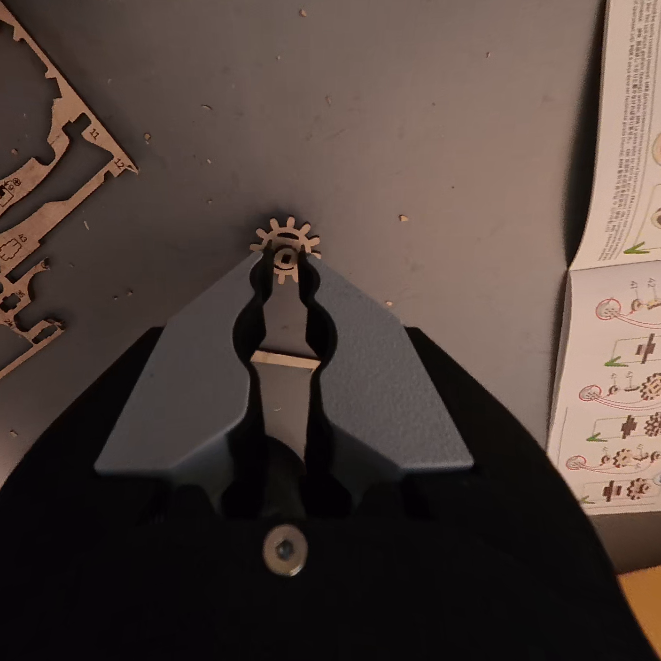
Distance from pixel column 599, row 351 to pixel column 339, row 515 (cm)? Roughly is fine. 16 cm
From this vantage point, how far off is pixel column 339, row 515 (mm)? 239 mm
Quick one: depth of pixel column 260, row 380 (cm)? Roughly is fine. 19 cm
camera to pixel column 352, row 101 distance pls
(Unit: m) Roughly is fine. 0.13 m
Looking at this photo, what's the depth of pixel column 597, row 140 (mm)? 141 mm
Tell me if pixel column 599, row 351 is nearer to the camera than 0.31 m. yep
